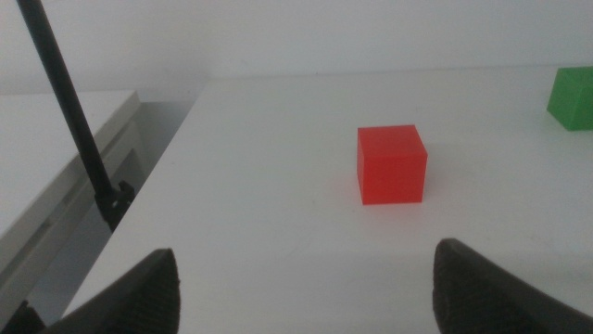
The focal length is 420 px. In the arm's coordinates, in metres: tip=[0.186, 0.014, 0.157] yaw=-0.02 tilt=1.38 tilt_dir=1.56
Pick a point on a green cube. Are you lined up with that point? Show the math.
Green cube: pixel (573, 96)
Going straight down, the gripper lands: below the image
Gap right in the image ≈ 0.281 m
Gap up in the image ≈ 0.321 m
Image right, in the arm's axes = (cos(yaw), sin(yaw)) = (cos(-0.02), sin(-0.02)) = (1.000, -0.020)
Image up, in the arm's axes = (-sin(yaw), cos(yaw)) = (0.020, 1.000)
Move = gap right × image right + gap up × image up = 0.281 × (1.000, -0.020) + 0.321 × (0.020, 1.000) = (0.287, 0.315) m
Goal = tip + move = (0.186, 0.014) + (0.287, 0.315) = (0.473, 0.329) m
Length of the move = √(0.287² + 0.315²) = 0.426 m
Lined up (within 0.02 m)? 0.426 ≥ 0.02, so no
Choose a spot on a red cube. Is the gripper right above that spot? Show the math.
Red cube: pixel (392, 164)
Going straight down, the gripper lands: below the image
Gap right in the image ≈ 0.067 m
Gap up in the image ≈ 0.201 m
Image right, in the arm's axes = (cos(yaw), sin(yaw)) = (cos(-0.02), sin(-0.02)) = (1.000, -0.020)
Image up, in the arm's axes = (-sin(yaw), cos(yaw)) = (0.020, 1.000)
Move = gap right × image right + gap up × image up = 0.067 × (1.000, -0.020) + 0.201 × (0.020, 1.000) = (0.071, 0.200) m
Goal = tip + move = (0.186, 0.014) + (0.071, 0.200) = (0.257, 0.214) m
Length of the move = √(0.071² + 0.200²) = 0.212 m
Lined up (within 0.02 m)? 0.212 ≥ 0.02, so no
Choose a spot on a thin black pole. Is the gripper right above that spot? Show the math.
Thin black pole: pixel (69, 121)
Going straight down, the gripper lands: below the image
Gap right in the image ≈ -0.241 m
Gap up in the image ≈ 0.310 m
Image right, in the arm's axes = (cos(yaw), sin(yaw)) = (cos(-0.02), sin(-0.02)) = (1.000, -0.020)
Image up, in the arm's axes = (-sin(yaw), cos(yaw)) = (0.020, 1.000)
Move = gap right × image right + gap up × image up = -0.241 × (1.000, -0.020) + 0.310 × (0.020, 1.000) = (-0.235, 0.315) m
Goal = tip + move = (0.186, 0.014) + (-0.235, 0.315) = (-0.049, 0.329) m
Length of the move = √((-0.235)² + 0.315²) = 0.393 m
Lined up (within 0.02 m)? 0.393 ≥ 0.02, so no
